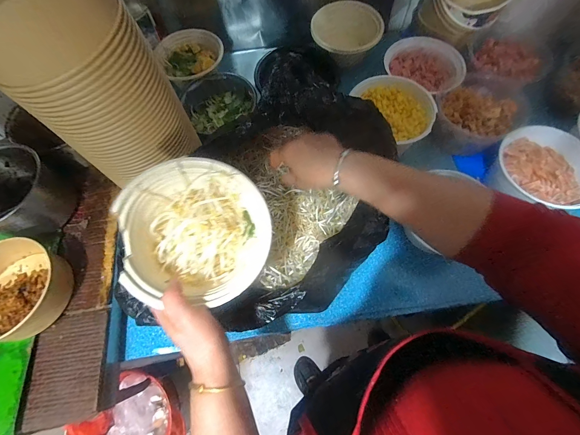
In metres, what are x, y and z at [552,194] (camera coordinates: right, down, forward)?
(0.461, -0.040, 0.497)

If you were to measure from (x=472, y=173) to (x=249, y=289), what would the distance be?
1.691ft

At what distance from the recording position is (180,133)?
427 mm

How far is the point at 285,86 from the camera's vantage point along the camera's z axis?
600 millimetres

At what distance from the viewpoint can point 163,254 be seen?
34.4 centimetres

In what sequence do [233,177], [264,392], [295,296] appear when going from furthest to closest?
[264,392] > [295,296] > [233,177]

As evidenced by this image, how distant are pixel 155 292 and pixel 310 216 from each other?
278mm

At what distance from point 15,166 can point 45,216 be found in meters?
0.142

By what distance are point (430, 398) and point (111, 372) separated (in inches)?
19.53

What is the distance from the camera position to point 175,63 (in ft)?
2.205

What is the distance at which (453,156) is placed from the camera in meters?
0.601

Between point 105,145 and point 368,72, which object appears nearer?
point 105,145

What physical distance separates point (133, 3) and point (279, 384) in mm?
1299

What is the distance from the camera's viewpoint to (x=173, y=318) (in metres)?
0.273

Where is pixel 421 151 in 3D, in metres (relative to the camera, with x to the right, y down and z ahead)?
(0.291, -0.146, 0.624)

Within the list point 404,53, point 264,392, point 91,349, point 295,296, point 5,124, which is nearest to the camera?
point 295,296

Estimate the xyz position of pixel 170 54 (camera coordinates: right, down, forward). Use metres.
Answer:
(-0.292, -0.399, 0.681)

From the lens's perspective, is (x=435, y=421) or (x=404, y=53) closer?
(x=435, y=421)

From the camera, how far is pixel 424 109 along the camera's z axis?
55.9 cm

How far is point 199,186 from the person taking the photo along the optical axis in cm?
35.4

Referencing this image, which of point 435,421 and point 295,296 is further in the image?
point 295,296

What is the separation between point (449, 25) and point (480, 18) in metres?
0.063

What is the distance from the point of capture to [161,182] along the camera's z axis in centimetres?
32.9
